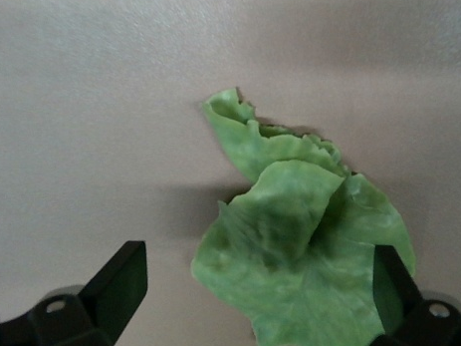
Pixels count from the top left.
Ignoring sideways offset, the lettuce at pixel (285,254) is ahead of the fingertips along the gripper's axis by 0.8 centimeters.
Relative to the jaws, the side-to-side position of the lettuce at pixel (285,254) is 1.0 centimeters right.
